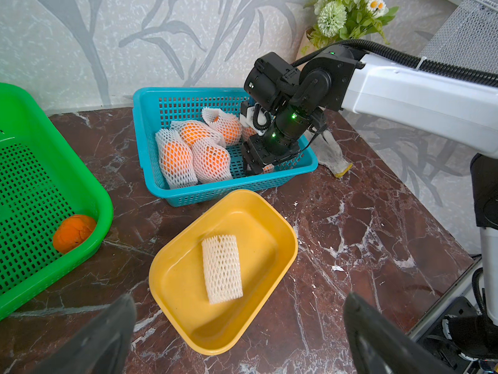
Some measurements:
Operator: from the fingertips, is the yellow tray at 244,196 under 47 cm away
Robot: Yes
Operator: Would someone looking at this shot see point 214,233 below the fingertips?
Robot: No
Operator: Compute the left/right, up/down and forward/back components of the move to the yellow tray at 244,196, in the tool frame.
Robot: 1.4 cm to the right, 12.1 cm down and 30.9 cm forward
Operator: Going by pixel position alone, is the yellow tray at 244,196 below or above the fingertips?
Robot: Above
